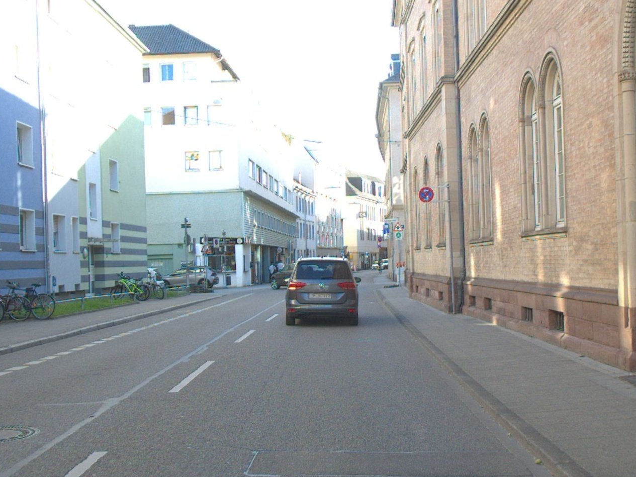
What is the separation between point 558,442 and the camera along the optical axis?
21.2 ft

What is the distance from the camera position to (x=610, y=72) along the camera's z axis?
10529mm

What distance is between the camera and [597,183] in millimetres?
11160

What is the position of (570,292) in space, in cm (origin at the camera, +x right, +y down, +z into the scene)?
(383, 79, 1220)

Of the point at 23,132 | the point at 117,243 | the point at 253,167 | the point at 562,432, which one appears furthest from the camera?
the point at 253,167

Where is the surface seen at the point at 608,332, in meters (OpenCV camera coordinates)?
(3.85, 1.19, 10.65)

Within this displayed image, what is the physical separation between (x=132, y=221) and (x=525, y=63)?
93.0 ft

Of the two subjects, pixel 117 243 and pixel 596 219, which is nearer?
pixel 596 219

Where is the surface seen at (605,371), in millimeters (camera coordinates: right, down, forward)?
(3443, 1519, 9646)

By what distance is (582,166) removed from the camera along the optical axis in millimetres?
11690

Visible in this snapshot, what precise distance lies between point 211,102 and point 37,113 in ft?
92.7

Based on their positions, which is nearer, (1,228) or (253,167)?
(1,228)

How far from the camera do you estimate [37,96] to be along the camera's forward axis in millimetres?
28838

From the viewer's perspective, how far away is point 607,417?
7121 mm

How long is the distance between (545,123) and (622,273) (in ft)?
14.0

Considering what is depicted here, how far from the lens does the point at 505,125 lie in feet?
54.1

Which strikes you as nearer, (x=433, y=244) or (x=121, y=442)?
(x=121, y=442)

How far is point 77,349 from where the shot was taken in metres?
15.6

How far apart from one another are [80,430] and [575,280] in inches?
310

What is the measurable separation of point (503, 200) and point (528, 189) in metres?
1.86

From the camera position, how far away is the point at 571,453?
6.09 meters

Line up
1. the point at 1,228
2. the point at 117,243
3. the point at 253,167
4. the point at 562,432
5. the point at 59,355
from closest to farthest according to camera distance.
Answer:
the point at 562,432 < the point at 59,355 < the point at 1,228 < the point at 117,243 < the point at 253,167

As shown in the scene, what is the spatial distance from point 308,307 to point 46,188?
14.4 meters
